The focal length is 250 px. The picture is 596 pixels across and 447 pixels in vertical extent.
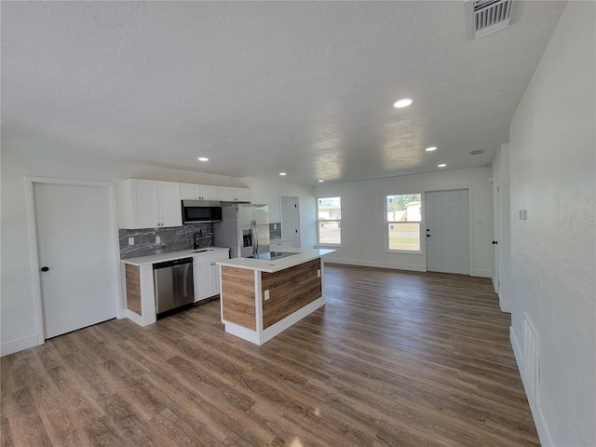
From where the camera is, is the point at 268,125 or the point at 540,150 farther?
the point at 268,125

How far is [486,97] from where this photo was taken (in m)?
2.02

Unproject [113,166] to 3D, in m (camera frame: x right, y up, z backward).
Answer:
(-2.82, 0.87, -3.81)

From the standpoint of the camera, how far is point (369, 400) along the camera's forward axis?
2.03 m

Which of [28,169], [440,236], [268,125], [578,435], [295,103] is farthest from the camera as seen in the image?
[440,236]

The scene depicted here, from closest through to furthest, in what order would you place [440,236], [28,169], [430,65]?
[430,65], [28,169], [440,236]

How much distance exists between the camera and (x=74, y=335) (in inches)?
133

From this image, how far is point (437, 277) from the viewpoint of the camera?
5.68 meters

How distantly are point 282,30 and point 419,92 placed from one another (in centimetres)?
120

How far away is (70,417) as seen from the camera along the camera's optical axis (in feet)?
6.45

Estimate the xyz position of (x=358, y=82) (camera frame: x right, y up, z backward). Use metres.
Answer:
(0.42, 0.97, -1.72)

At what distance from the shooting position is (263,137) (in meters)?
2.87

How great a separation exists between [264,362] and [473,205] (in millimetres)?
5423

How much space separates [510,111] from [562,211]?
156cm

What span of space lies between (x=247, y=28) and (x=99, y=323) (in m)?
4.44

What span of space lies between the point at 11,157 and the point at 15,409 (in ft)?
8.89

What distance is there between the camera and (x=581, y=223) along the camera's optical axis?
3.52ft

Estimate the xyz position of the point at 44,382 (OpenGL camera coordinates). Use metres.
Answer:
(-2.44, -1.53, -2.40)

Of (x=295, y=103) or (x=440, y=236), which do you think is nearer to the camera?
(x=295, y=103)

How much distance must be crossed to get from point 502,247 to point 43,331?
6323 mm

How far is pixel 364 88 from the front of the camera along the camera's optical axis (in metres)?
1.80

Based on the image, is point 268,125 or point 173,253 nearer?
point 268,125

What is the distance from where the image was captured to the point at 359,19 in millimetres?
1165
